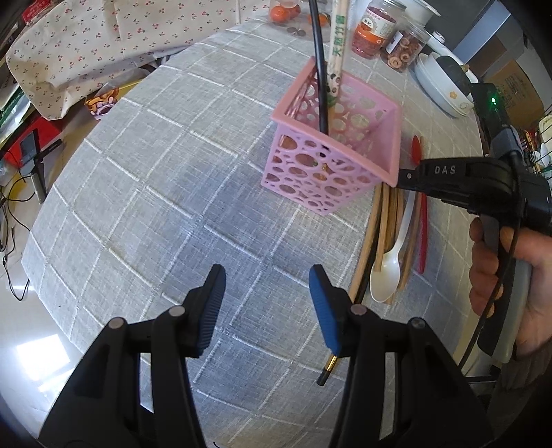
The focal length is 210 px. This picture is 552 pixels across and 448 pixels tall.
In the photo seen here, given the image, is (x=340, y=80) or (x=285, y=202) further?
(x=285, y=202)

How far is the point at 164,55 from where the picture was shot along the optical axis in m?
0.38

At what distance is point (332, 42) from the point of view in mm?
98

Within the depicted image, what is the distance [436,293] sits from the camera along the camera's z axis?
199 mm

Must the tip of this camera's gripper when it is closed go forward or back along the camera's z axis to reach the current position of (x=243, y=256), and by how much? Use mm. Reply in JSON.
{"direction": "forward", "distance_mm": 48}

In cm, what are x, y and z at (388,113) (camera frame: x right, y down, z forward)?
(9.2, -7.8, 12.6)

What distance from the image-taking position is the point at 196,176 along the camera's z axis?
0.19m

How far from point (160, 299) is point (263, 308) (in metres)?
0.09

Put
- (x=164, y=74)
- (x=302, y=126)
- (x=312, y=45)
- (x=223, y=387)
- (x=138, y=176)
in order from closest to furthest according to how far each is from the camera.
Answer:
(x=302, y=126) → (x=223, y=387) → (x=138, y=176) → (x=164, y=74) → (x=312, y=45)

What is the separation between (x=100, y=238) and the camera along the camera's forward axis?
0.16 metres

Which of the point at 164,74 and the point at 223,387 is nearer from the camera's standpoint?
the point at 223,387

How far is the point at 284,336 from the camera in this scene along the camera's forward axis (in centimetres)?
16.7

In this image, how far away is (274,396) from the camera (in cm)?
15.1

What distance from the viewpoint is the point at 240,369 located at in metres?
0.15

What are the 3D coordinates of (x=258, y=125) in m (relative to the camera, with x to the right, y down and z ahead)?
(-0.009, -0.096, 0.208)

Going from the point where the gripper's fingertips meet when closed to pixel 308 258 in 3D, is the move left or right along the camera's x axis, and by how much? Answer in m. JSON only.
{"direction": "right", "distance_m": 0.038}

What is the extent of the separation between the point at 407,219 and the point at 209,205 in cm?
21.9

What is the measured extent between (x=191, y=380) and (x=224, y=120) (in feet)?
0.86

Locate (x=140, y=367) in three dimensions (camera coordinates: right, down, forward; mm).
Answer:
(-120, 143, 137)

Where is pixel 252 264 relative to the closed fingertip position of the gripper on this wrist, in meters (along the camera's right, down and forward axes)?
(-0.012, 0.006, 0.047)

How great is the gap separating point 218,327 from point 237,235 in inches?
3.29

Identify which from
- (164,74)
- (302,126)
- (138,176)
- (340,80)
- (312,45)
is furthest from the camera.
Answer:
(312,45)

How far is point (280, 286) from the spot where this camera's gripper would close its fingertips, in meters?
0.05

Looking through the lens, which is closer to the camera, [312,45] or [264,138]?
[264,138]

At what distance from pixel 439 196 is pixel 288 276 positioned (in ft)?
0.59

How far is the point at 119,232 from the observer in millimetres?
164

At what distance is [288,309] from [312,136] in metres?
0.14
